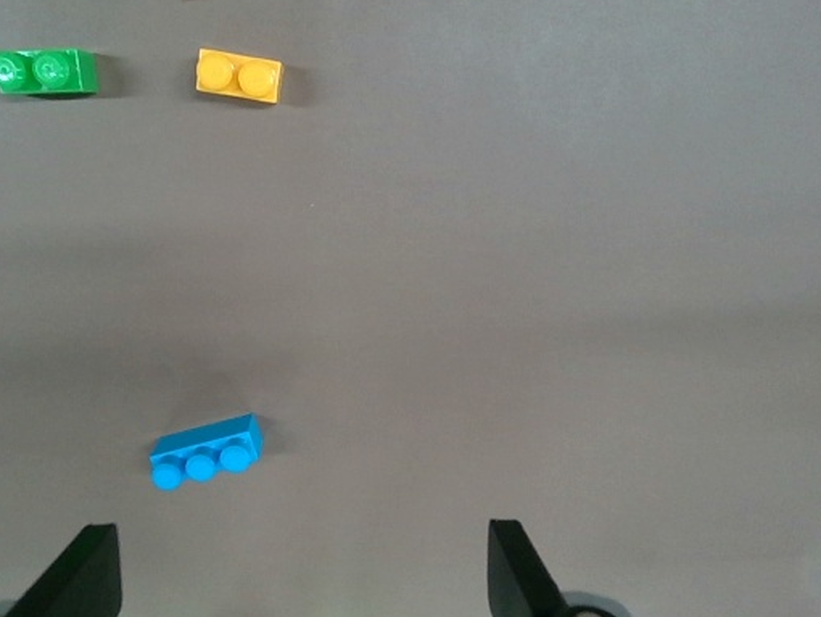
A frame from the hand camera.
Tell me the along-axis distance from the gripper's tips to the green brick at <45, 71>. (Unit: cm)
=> approximately 31.0 cm
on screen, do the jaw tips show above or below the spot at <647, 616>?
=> above
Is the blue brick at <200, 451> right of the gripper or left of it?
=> left
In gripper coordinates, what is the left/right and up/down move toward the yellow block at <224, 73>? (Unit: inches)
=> 3.2 in to the left, 8.0 in up
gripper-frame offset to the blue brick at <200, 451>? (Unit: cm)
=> 12.1 cm to the left, 11.0 cm down, 38.4 cm forward
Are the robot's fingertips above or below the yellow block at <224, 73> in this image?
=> below
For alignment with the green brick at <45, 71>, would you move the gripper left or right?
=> left
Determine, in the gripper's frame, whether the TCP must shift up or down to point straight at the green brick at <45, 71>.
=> up
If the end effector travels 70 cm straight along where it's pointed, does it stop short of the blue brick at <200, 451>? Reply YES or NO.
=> NO
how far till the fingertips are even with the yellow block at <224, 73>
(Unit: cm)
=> approximately 32.5 cm
